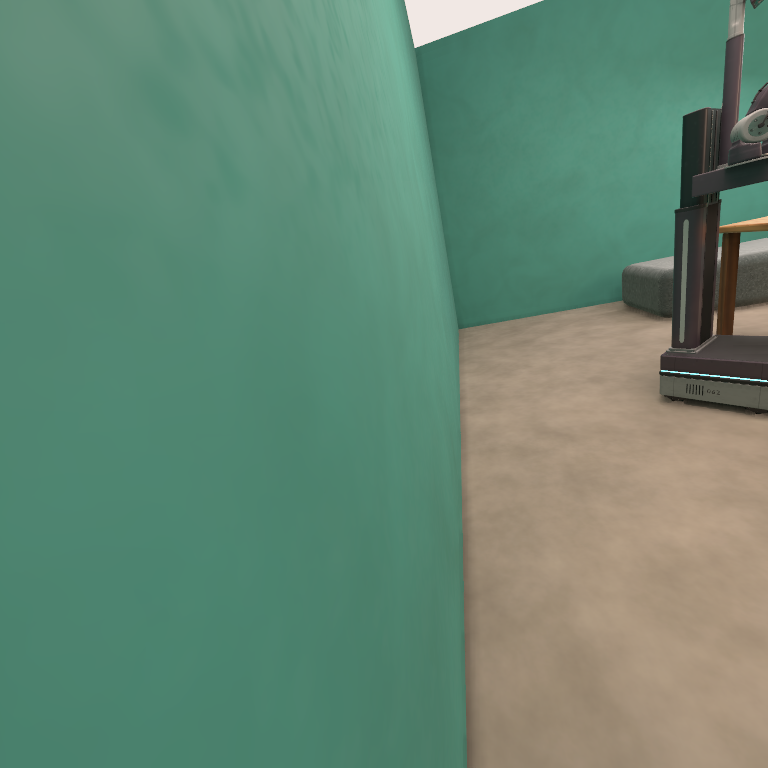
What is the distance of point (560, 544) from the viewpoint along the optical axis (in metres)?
1.172

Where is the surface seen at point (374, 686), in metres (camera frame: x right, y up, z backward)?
(-0.008, -0.268, -0.325)

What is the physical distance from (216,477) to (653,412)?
2.136 meters

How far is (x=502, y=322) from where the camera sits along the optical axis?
4.387m

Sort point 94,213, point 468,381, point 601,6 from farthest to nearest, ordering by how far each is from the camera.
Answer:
point 601,6, point 468,381, point 94,213

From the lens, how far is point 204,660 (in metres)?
0.152

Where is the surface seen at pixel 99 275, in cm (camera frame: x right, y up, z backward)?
(-10.3, 3.9, -13.2)

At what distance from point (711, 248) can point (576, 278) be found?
2.598 meters

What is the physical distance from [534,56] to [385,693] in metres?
4.911

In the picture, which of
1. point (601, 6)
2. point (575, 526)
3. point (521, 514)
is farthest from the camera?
point (601, 6)

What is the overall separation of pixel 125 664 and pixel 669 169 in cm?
508.1

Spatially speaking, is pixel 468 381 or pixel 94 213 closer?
pixel 94 213

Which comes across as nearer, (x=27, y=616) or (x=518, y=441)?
(x=27, y=616)

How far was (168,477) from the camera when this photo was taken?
148mm

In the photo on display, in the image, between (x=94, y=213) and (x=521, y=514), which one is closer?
(x=94, y=213)

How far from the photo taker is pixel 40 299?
4.43 inches

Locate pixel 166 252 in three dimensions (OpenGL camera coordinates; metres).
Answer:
(-0.097, 0.059, -0.164)

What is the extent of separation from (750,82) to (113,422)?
541.6cm

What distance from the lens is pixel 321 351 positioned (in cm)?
31.7

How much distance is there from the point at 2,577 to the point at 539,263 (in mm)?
4667

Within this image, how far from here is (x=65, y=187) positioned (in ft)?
0.409

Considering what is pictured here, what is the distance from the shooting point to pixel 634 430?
1679mm

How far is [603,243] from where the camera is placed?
395.6cm
